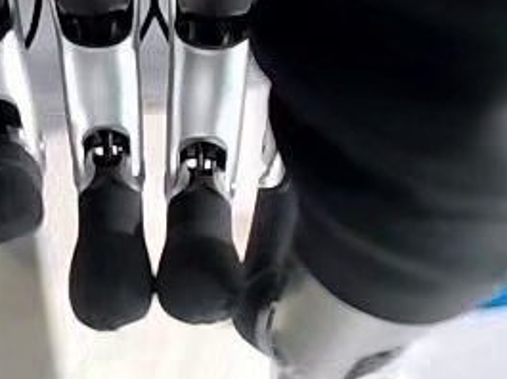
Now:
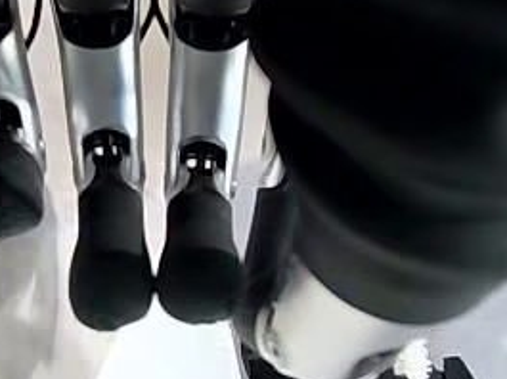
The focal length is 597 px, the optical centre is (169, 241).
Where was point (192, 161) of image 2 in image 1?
on the gripper
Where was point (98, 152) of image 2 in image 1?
on the gripper
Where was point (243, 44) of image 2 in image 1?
on the gripper
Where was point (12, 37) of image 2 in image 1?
on the gripper
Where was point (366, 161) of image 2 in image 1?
on the gripper
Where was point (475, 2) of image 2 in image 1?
on the gripper
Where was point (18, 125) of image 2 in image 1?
on the gripper
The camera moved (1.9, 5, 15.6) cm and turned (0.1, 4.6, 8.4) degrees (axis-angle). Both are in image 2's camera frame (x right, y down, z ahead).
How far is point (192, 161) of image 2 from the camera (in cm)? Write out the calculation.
Match in image 1: it moves with the camera, so can't triangulate
Depth by eye ≈ 13.9 cm
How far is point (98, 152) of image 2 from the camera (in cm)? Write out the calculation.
Match in image 1: it moves with the camera, so can't triangulate
Depth by eye ≈ 14.5 cm
